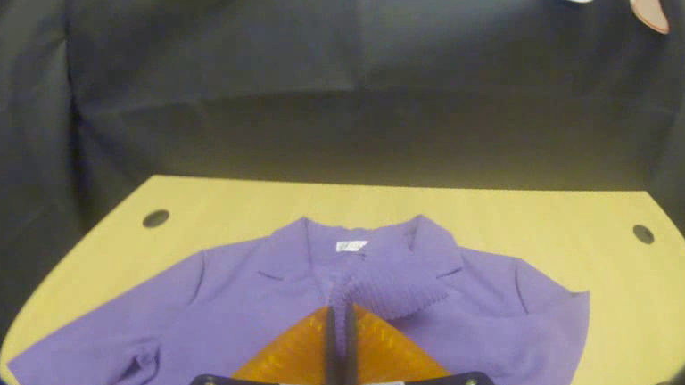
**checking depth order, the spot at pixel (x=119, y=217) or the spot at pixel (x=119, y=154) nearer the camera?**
The spot at pixel (x=119, y=217)

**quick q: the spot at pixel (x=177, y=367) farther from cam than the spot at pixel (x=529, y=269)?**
No

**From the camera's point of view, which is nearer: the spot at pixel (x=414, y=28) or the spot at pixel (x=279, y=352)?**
The spot at pixel (x=279, y=352)

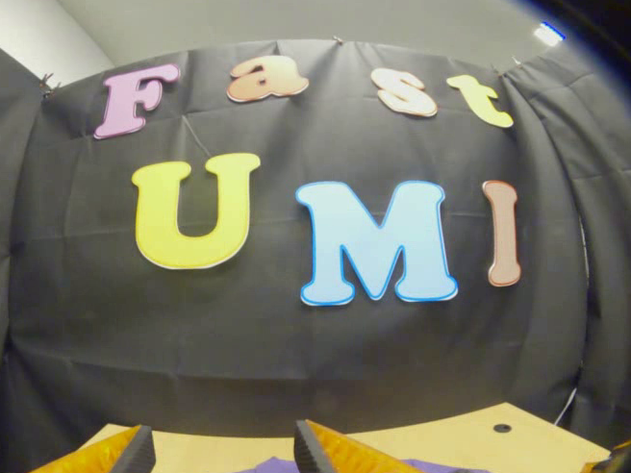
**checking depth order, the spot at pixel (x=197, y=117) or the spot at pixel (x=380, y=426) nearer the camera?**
The spot at pixel (x=380, y=426)

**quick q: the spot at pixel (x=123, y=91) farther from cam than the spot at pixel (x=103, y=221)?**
Yes

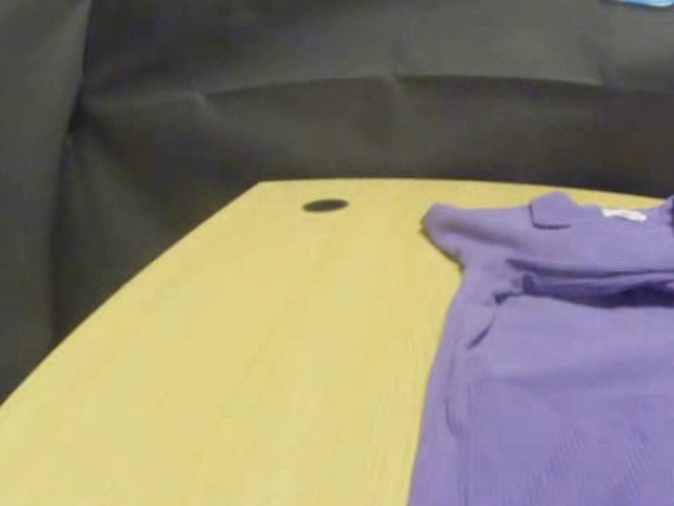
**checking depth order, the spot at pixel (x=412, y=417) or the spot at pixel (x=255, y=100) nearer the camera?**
The spot at pixel (x=412, y=417)

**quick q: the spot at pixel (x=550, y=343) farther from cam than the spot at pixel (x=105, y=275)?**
No

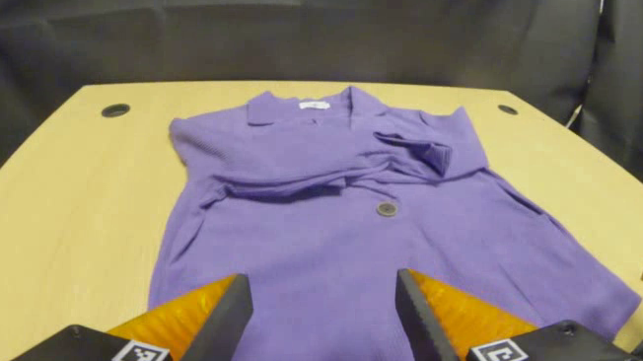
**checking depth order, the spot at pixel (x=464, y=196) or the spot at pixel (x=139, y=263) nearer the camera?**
The spot at pixel (x=139, y=263)

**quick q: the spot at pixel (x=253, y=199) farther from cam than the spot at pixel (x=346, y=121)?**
No

